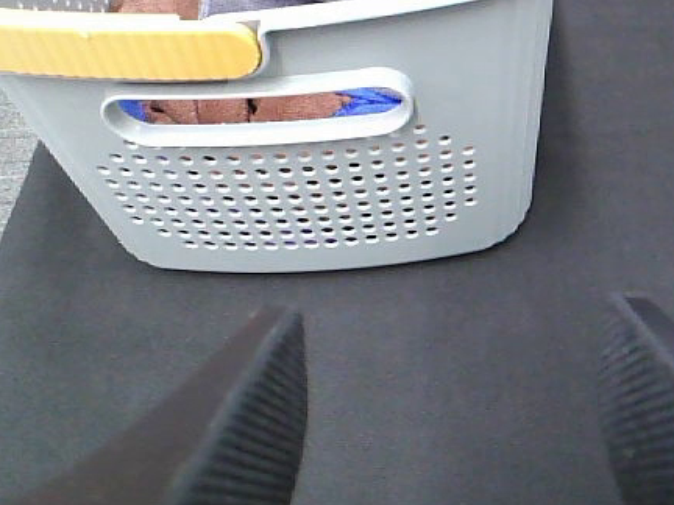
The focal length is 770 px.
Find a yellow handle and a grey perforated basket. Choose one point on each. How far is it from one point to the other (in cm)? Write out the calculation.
Yellow handle: at (105, 49), depth ≈ 26.7 cm
Grey perforated basket: at (339, 203), depth ≈ 35.6 cm
Difference in the image plane ≈ 9.0 cm
Depth difference = 35.6 - 26.7 = 8.9 cm
Distance = sqrt(difference in the image plane^2 + depth difference^2) = sqrt(9.0^2 + 8.9^2) = 12.7 cm
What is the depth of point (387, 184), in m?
0.347
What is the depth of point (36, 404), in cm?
38.0
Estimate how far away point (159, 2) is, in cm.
46.0
